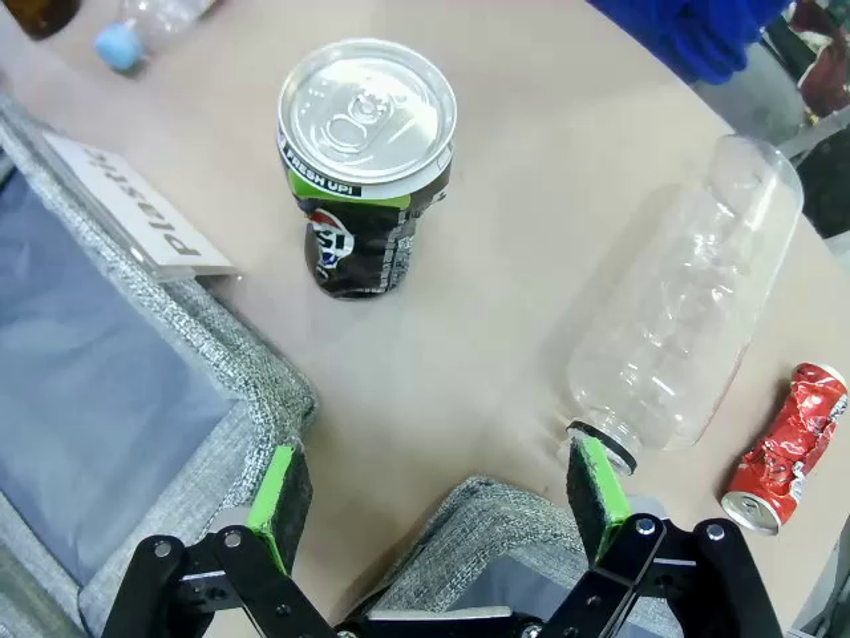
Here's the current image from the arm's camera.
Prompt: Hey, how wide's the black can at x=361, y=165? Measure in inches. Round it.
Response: 2 inches.

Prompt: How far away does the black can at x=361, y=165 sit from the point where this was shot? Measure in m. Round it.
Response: 0.13 metres.

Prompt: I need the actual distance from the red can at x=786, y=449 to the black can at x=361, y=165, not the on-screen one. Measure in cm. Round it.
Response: 32 centimetres.

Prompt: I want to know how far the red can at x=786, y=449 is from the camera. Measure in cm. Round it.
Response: 26 centimetres.

